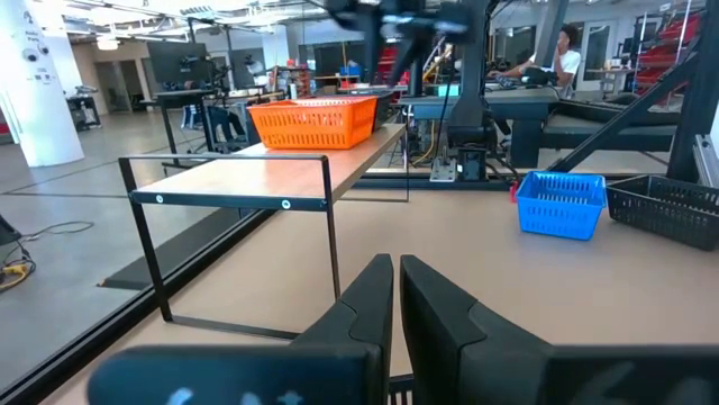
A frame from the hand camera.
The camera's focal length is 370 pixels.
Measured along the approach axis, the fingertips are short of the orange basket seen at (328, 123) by 44.2cm.
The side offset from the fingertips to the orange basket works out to 6.1cm to the left.
